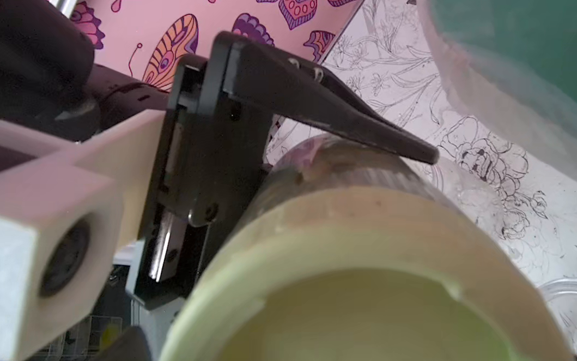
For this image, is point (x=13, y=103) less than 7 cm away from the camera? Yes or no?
no

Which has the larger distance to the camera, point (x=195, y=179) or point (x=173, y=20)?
I'd go with point (x=173, y=20).

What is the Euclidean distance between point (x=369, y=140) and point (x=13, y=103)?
About 14.3 cm, straight-line.

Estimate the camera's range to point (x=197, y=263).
The camera is 16.2 cm from point (x=197, y=263).

